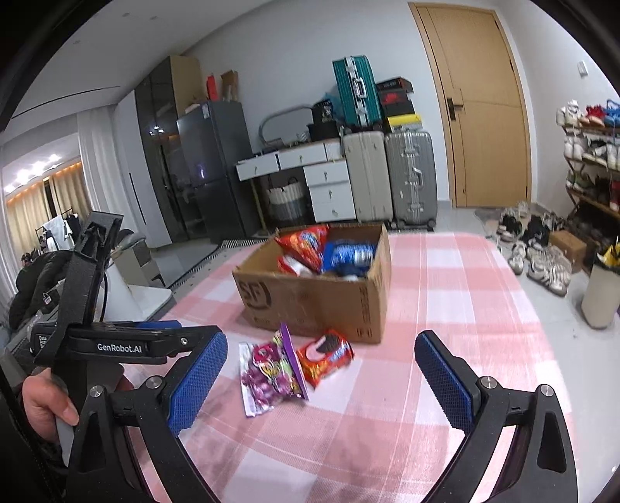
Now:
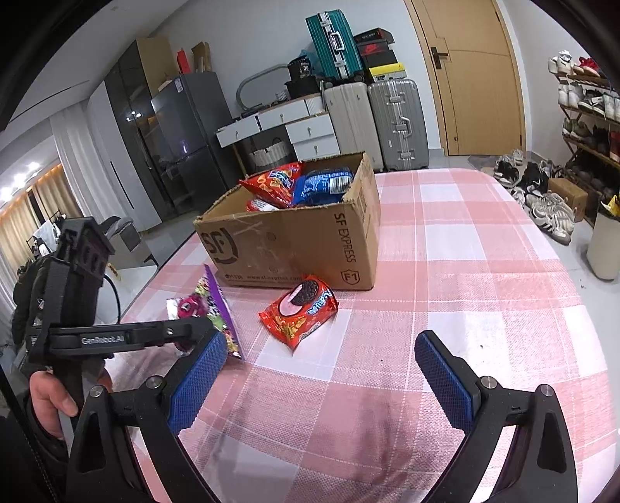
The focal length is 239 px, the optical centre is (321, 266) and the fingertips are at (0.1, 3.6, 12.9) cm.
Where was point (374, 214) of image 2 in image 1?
[387, 280]
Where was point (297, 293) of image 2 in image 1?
[321, 343]
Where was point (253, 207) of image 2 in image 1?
[285, 263]
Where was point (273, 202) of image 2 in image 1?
[303, 261]
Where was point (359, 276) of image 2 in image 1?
[371, 333]
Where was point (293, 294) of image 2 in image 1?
[318, 344]
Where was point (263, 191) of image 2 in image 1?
[295, 250]
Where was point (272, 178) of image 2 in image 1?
[302, 240]
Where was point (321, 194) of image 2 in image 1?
[347, 265]
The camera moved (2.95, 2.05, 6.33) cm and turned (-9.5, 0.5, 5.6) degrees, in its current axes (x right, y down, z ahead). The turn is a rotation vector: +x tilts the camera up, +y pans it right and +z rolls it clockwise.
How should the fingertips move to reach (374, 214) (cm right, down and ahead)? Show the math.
Match in image 1: (387, 280)
Lens distortion: too large to triangulate
Estimated depth ~ 29.4 cm
Right of the camera ~ 6.8 cm
Down from the camera ~ -6.7 cm
Offset = (right, down, depth) - fingertips = (6.8, -6.7, 29.4) - (0.1, 3.6, 12.9) = (6.7, -10.3, 16.5) cm
Would closing now pinch that exact spot? no
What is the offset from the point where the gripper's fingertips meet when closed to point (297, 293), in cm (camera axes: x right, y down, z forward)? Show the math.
Match in image 1: (321, 343)
Lens distortion: small
Corrected for the turn = (321, 343) rotated by (9.5, -0.5, -5.6) degrees = (324, 301)
Parallax in x = 324 - 297 = 27 px
Pixels from centre = 324 - 321 = 3 px
Depth = (focal length * move right - pixels from centre * move ahead) / parallax = (239 * 2.95 - 3 * 6.33) / 27 = (705.05 - 18.99) / 27 = 686.06 / 27 = 25.4 cm
Right of the camera = (x - centre x) * depth / focal length = (297 - 321) * 25.4 / 239 = -2.6 cm
Down from the camera = (y - centre y) * depth / focal length = (293 - 266) * 25.4 / 239 = 2.9 cm
Offset = (right, down, depth) - fingertips = (-2.6, 2.9, 25.4) - (0.1, 3.6, 12.9) = (-2.7, -0.7, 12.5) cm
Would closing now pinch that exact spot? no
